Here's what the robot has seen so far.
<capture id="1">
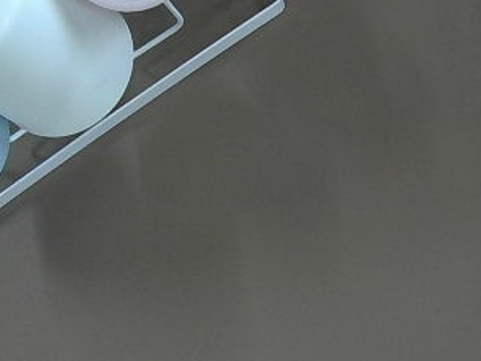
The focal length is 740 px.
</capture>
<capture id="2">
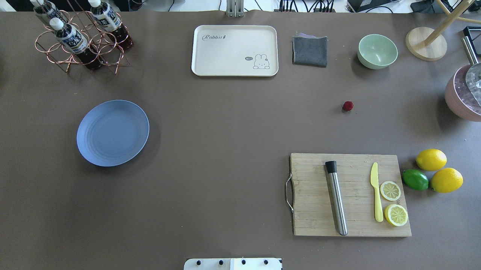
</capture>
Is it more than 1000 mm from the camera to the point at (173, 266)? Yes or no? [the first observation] no
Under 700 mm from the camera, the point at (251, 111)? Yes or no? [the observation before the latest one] yes
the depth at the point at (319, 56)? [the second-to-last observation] 435 mm
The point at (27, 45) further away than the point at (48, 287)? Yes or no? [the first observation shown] no
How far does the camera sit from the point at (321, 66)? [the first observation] 434 mm
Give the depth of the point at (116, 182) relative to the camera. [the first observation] 448 mm
